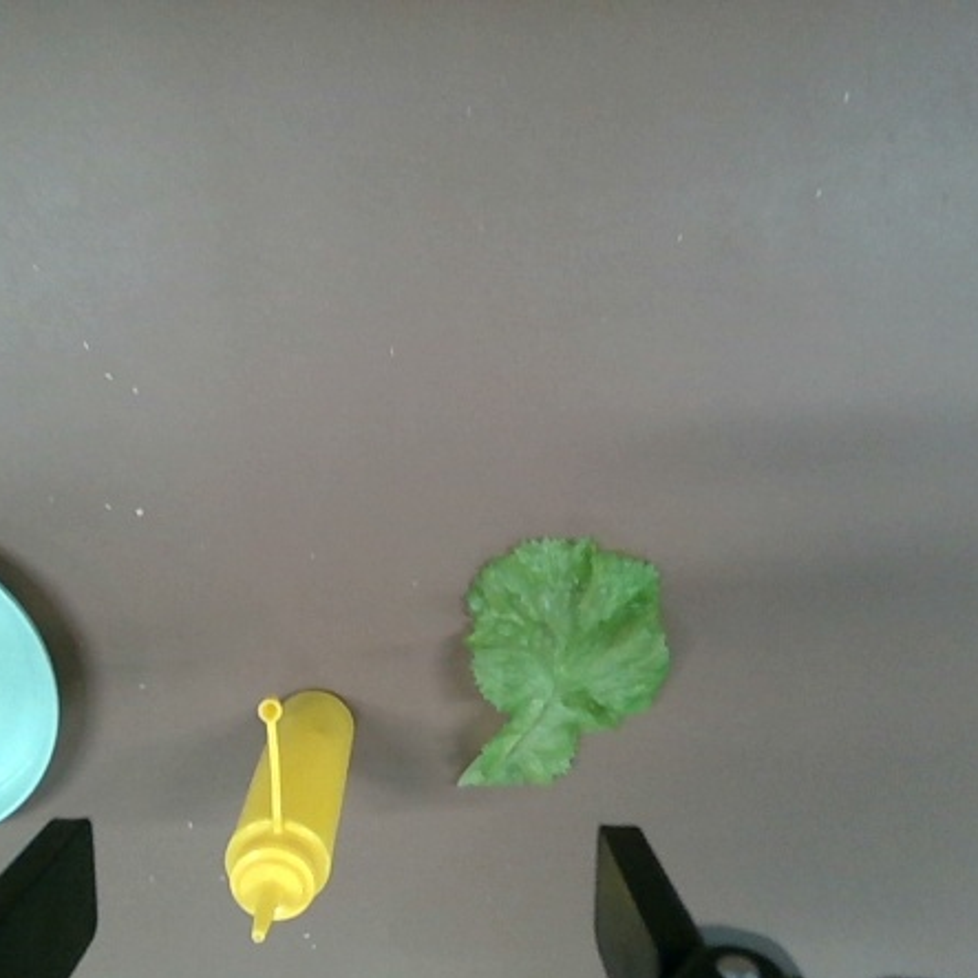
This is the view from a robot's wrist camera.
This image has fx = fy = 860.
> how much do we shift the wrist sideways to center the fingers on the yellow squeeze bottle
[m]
left 0.043 metres
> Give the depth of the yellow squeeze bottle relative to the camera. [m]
0.375 metres
